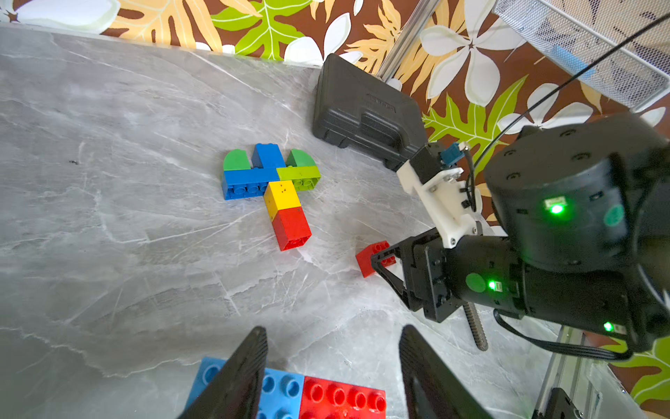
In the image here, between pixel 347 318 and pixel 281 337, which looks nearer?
pixel 281 337

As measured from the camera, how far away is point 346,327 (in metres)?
0.281

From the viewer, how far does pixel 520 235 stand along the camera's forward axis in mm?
135

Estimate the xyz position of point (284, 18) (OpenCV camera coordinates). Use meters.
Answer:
(-0.097, -0.349, 0.463)

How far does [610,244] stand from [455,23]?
2.139 ft

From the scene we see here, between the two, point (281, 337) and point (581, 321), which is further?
point (281, 337)

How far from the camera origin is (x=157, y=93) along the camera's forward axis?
1.055 ft

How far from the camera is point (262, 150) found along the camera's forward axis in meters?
0.314

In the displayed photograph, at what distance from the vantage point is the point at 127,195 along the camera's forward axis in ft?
0.801

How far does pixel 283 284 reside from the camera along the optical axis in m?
0.272

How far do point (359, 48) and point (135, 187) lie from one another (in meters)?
0.591

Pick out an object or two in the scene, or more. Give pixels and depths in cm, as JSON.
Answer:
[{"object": "part-built fork", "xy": [269, 182], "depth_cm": 29.4}, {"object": "blue brick", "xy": [279, 388], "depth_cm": 14.3}]

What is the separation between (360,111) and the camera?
0.412 metres

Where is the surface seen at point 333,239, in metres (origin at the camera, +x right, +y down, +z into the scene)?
(0.000, 0.042, 0.334)

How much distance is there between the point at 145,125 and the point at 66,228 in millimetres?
139

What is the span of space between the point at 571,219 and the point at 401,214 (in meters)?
0.316

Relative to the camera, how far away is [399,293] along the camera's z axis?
0.255 meters

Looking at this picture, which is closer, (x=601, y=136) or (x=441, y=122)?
(x=601, y=136)
